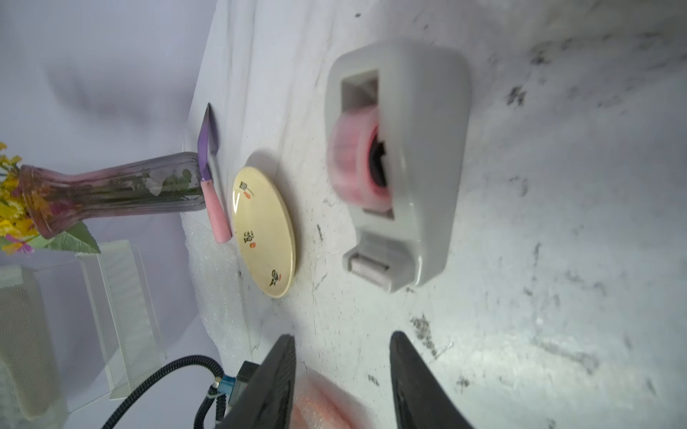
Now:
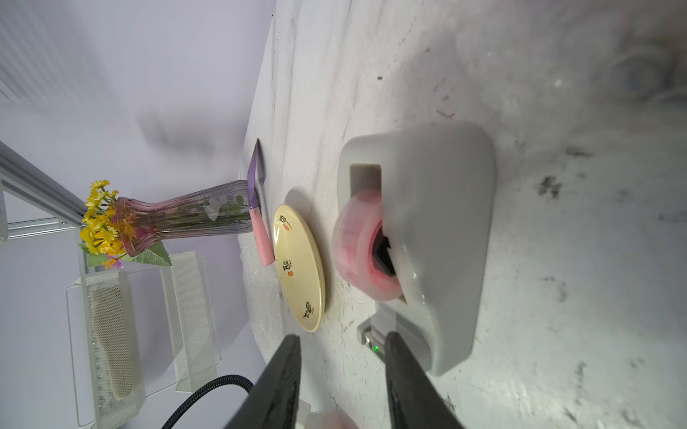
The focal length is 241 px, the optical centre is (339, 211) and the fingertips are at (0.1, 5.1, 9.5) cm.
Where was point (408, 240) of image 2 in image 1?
[405, 140]
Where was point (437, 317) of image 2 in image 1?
[422, 222]
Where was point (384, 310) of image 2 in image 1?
[367, 239]
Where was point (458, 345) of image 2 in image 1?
[436, 257]
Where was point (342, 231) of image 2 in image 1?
[336, 148]
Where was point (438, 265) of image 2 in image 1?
[427, 170]
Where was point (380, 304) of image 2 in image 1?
[363, 232]
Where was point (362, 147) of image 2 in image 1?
[356, 57]
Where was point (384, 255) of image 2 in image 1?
[378, 164]
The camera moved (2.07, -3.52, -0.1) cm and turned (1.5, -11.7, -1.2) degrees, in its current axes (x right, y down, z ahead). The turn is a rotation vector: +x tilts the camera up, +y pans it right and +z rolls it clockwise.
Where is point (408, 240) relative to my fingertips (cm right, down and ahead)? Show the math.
Same point in image 1: (405, 140)
Lens distortion: small
Corrected for the turn = (405, 140) rotated by (-1.5, 11.7, 1.2) degrees = (463, 143)
Shift in y = 143 - 240 = -97 px
Pixels from centre = 143 - 211 = -68 px
Depth = (focal length * move down - pixels from centre * move ahead) / shift = (241 * (-3.52) - (-68) * (-0.1)) / (-97) = (-848.32 - 6.8) / (-97) = -855.12 / (-97) = 8.8 cm
Right of the camera = (x - centre x) * depth / focal length = (408 - 339) * 8.8 / 241 = 2.5 cm
Down from the camera = (y - centre y) * depth / focal length = (240 - 211) * 8.8 / 241 = 1.1 cm
From the fingertips = (right, down, depth) - fingertips = (2.5, 1.1, 8.8) - (0.1, 5.1, 9.5) = (2.4, -4.0, -0.7) cm
Would the fingertips close on that exact spot? no
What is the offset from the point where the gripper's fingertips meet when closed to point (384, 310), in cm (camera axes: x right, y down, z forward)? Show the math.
Same point in image 1: (367, 239)
Lens distortion: small, but non-square pixels can throw off triangulation
Depth: about 14.8 cm
Right of the camera: about 2.8 cm
Down from the camera: about 5.7 cm
From the fingertips = (right, down, depth) - fingertips = (2.8, 5.7, 14.8) - (0.1, 5.1, 9.5) = (2.7, 0.6, 5.3) cm
Would the fingertips close on that exact spot? no
